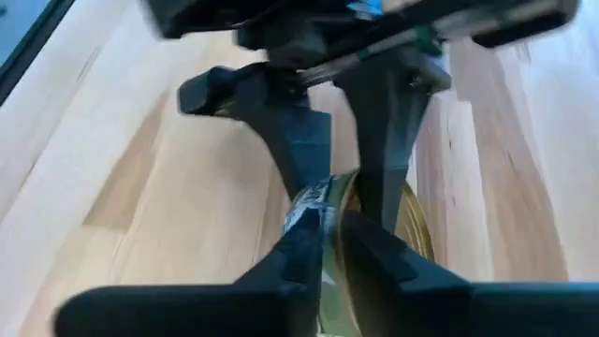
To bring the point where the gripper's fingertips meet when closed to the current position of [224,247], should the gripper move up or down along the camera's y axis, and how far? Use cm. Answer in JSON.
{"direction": "down", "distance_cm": 3.0}

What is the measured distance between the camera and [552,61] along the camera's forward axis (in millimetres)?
254

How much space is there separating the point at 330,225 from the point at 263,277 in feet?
0.149

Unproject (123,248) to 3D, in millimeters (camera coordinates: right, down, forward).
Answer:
(-114, 49, 187)

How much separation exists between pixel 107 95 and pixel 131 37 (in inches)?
2.61

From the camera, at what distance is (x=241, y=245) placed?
18.7 centimetres

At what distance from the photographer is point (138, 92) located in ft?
0.794

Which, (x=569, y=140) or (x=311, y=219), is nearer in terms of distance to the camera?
(x=311, y=219)

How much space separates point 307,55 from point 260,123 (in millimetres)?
40

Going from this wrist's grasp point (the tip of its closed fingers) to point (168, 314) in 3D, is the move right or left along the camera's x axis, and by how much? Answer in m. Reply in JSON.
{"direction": "left", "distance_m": 0.027}

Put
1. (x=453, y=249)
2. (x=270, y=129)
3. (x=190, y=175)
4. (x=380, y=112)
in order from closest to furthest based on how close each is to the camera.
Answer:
(x=380, y=112), (x=270, y=129), (x=453, y=249), (x=190, y=175)

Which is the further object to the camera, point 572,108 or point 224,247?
point 572,108

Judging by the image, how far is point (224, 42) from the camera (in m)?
0.266

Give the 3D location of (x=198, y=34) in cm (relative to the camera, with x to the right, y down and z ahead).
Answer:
(-9.7, -12.1, 27.2)

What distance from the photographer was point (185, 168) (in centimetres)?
21.1

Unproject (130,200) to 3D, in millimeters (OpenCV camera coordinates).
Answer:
(-117, 21, 201)

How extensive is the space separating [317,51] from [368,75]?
0.023 m

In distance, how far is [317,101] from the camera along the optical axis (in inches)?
9.32

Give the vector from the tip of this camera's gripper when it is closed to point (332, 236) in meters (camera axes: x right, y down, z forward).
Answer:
(-0.002, 0.003, -0.010)

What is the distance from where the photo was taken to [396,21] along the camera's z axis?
0.355 feet

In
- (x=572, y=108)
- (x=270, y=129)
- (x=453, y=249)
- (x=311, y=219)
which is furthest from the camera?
(x=572, y=108)

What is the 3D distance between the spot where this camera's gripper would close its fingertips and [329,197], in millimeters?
12

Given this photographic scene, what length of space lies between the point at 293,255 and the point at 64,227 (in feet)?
0.643

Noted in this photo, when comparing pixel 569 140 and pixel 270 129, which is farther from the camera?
pixel 569 140

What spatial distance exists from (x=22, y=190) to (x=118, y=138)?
0.223 feet

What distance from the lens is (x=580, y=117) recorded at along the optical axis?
228 millimetres

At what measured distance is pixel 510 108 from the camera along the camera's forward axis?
0.233 meters
